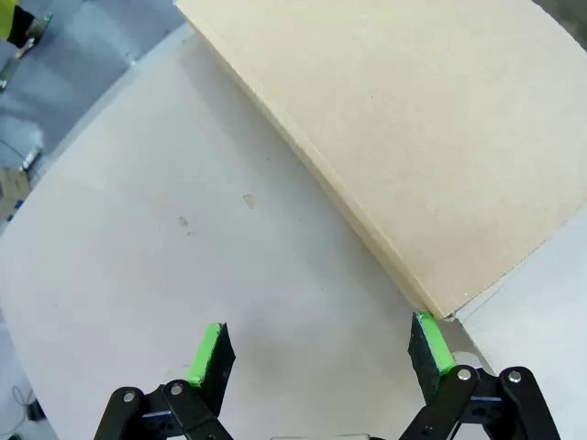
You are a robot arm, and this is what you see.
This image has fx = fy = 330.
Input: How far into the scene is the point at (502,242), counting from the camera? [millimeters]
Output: 119
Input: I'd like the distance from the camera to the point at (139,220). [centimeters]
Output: 27.8
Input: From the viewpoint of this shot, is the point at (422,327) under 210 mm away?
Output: Yep.
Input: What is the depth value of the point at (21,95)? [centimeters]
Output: 146.9
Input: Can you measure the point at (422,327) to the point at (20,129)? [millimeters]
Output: 2242
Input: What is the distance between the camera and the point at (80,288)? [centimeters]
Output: 28.4
